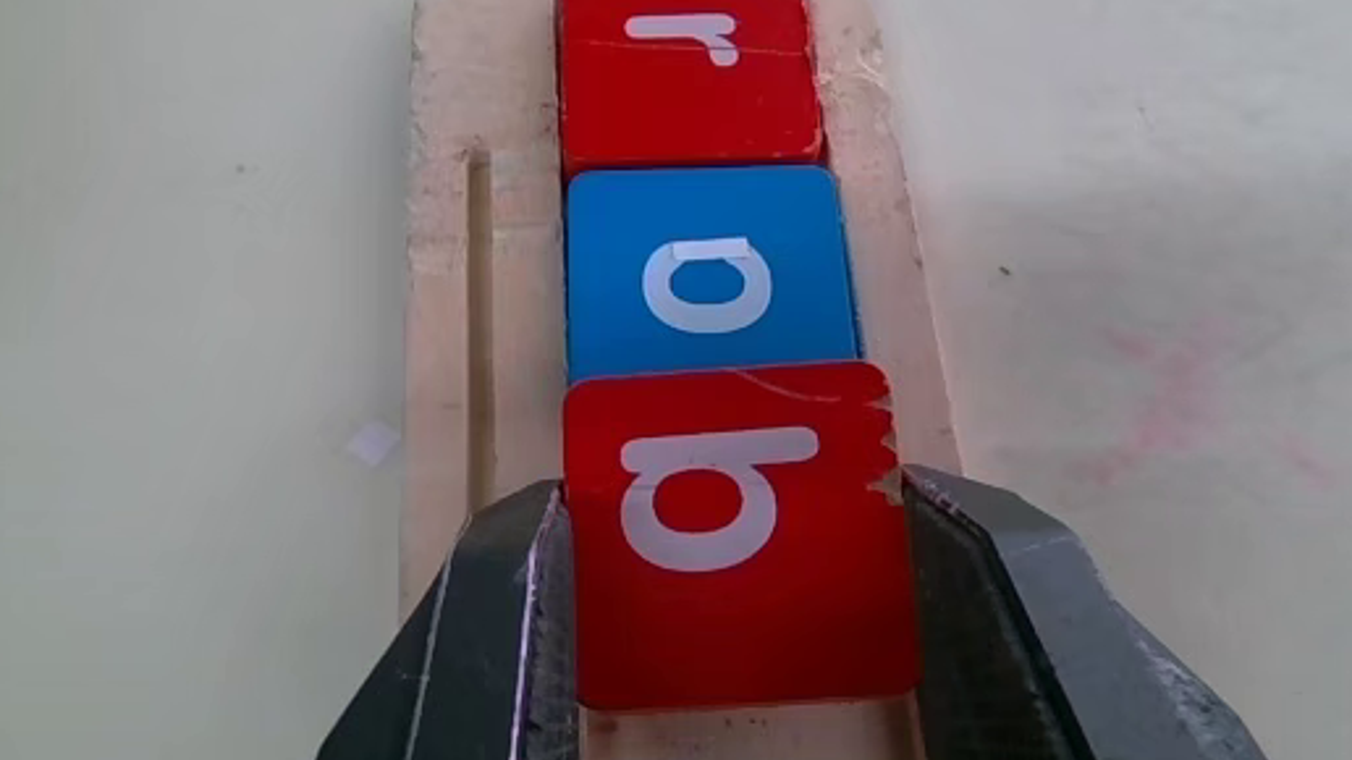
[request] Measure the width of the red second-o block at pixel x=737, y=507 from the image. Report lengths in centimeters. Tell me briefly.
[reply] About 3.0 cm across.
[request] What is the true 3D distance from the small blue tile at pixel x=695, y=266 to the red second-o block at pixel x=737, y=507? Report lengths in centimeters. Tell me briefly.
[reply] Looks like 3.2 cm.
